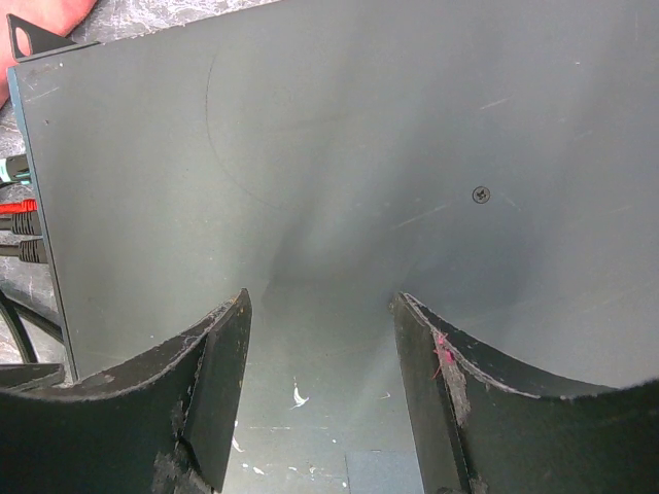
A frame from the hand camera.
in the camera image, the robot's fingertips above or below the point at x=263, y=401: Above.
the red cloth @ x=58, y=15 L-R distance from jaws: Left by 0.132 m.
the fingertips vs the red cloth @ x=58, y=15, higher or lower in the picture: Lower.
